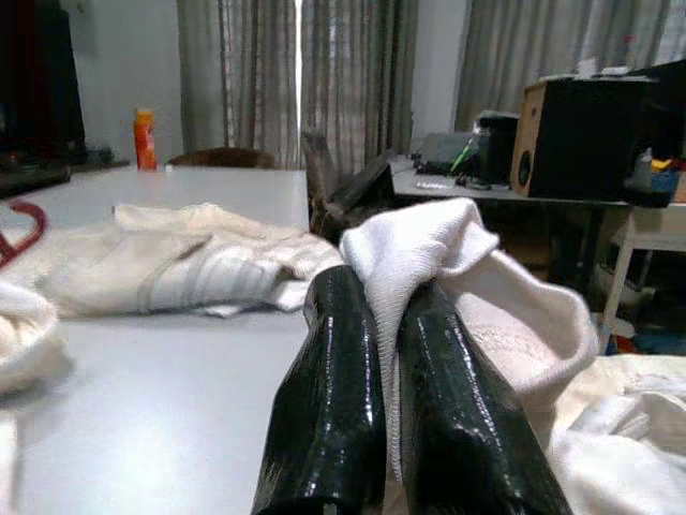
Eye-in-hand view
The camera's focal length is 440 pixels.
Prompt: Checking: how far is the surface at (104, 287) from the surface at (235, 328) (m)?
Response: 0.144 metres

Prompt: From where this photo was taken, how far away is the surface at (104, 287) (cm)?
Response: 43.2 centimetres

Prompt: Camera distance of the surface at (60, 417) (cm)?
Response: 28.1 centimetres

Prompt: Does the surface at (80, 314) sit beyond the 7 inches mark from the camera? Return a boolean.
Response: true

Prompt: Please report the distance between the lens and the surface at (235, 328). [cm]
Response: 40.5 centimetres

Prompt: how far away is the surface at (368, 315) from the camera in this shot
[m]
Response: 0.073 metres

